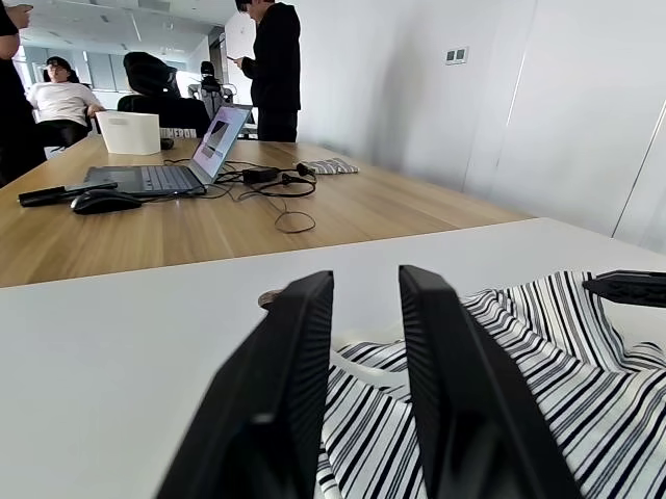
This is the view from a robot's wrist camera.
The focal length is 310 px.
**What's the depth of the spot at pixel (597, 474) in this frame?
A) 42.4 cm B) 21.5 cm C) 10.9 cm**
B) 21.5 cm

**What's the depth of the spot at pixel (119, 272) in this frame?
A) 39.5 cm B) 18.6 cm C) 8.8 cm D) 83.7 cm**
A) 39.5 cm

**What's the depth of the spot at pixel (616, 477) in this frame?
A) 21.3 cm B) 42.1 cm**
A) 21.3 cm

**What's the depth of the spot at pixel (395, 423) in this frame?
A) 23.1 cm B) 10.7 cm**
A) 23.1 cm

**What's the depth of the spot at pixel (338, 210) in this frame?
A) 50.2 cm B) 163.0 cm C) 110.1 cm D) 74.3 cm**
D) 74.3 cm

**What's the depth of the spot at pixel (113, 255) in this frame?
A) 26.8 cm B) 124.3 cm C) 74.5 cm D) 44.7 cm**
D) 44.7 cm

